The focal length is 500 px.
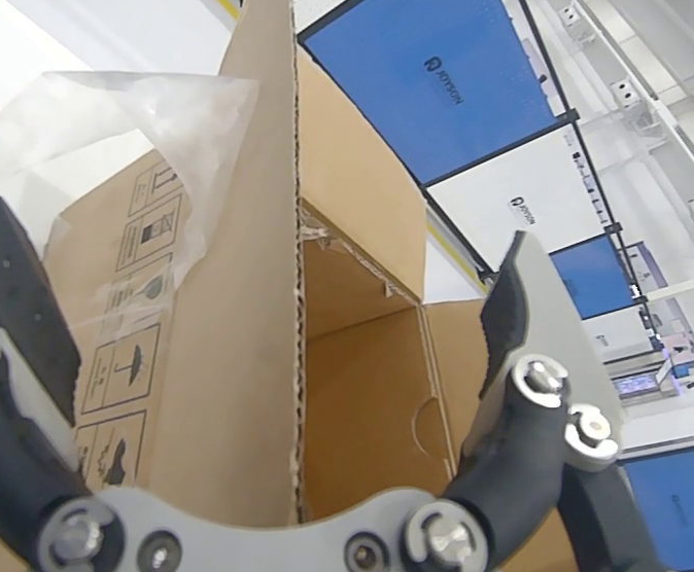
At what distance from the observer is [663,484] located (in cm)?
516.6

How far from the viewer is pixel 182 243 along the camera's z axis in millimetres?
207

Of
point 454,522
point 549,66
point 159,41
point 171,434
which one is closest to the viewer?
point 454,522

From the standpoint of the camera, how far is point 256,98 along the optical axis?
0.163m

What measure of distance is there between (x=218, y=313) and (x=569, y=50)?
274.07 inches

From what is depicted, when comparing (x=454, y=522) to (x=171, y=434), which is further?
(x=171, y=434)

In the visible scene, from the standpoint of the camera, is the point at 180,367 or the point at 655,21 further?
the point at 655,21

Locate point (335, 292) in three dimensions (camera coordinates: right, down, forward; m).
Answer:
(-0.010, 0.006, 0.457)

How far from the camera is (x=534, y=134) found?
309.8 centimetres

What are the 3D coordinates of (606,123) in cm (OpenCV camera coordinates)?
(307.1, -192.4, 608.4)

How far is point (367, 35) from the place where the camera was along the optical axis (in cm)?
243.3

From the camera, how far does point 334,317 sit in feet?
1.649

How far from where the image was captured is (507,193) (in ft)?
11.681

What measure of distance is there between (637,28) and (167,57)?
252.13 inches

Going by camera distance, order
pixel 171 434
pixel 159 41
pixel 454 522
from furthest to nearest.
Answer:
pixel 159 41 → pixel 171 434 → pixel 454 522

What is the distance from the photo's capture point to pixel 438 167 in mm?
3299

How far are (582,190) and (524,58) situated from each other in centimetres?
127.2

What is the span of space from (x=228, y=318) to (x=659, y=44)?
7466 millimetres

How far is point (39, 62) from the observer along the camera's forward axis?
1.187 feet

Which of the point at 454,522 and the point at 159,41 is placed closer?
the point at 454,522

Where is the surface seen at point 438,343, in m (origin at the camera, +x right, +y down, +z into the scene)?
(0.082, 0.051, 0.483)

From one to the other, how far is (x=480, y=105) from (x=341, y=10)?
1.018 metres

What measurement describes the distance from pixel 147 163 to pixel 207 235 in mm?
151
